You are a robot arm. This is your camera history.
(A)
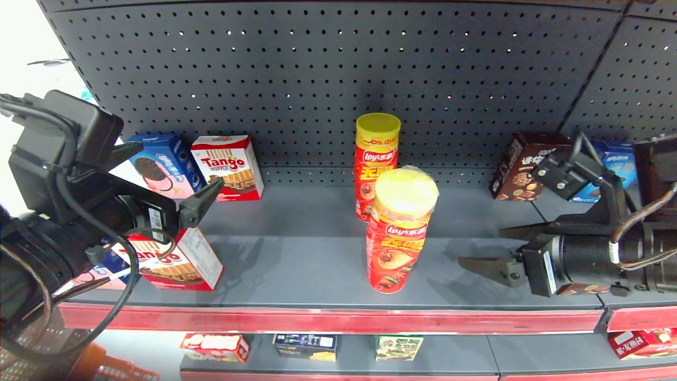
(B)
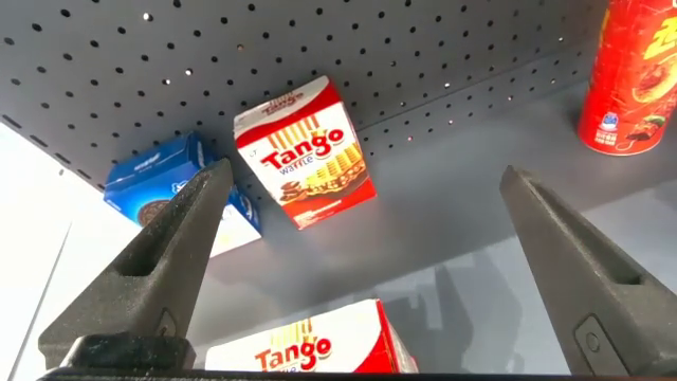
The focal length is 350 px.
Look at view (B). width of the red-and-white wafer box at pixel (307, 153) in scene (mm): 103
